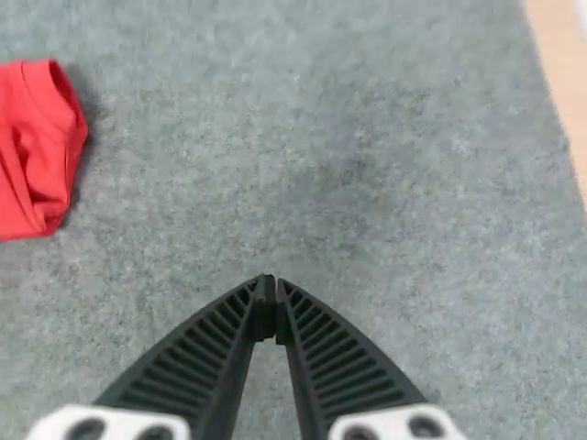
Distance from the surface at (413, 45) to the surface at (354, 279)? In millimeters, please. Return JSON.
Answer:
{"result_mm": 222}
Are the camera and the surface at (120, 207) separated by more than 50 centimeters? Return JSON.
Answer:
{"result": false}
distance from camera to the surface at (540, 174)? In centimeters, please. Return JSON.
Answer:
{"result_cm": 38.1}
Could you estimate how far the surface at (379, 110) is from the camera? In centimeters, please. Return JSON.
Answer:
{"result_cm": 35.7}
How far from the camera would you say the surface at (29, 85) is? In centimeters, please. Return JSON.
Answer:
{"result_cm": 26.4}
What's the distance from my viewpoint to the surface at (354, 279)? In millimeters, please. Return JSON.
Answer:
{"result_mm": 324}
